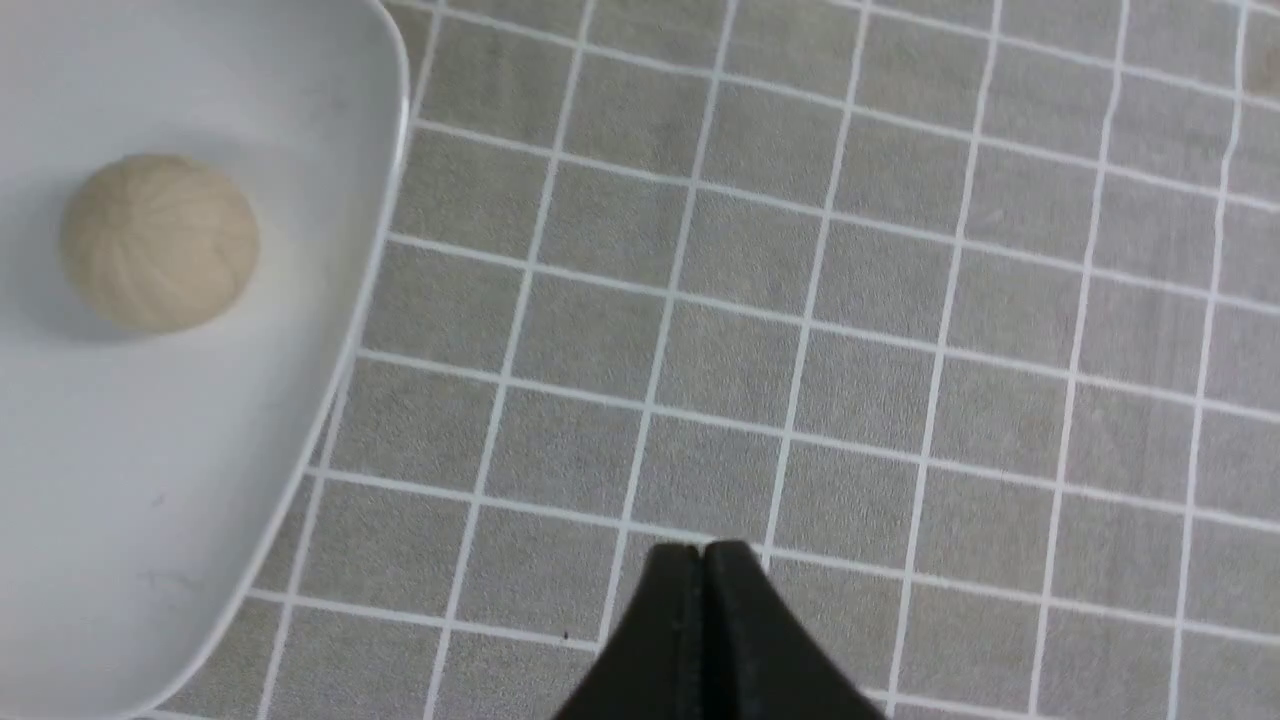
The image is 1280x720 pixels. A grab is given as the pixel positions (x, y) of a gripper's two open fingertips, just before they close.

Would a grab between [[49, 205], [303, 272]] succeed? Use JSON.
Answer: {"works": true}

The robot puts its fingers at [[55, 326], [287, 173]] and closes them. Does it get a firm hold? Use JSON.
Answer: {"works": true}

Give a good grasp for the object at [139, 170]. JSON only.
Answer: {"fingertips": [[95, 351], [255, 157]]}

